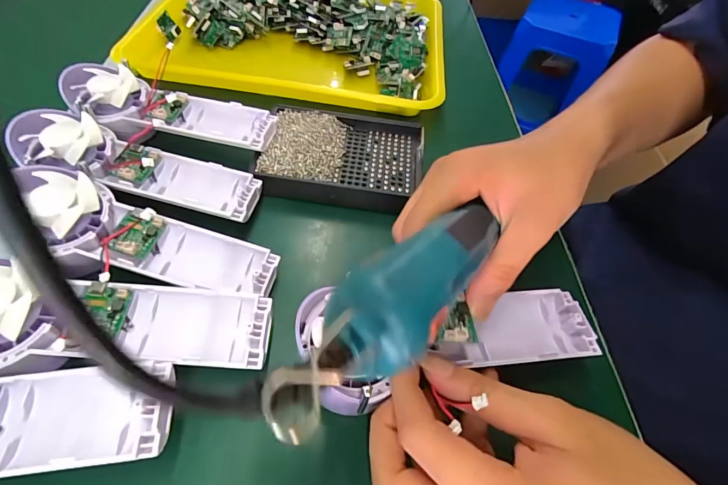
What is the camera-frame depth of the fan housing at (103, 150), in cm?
28.3
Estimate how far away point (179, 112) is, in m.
0.30
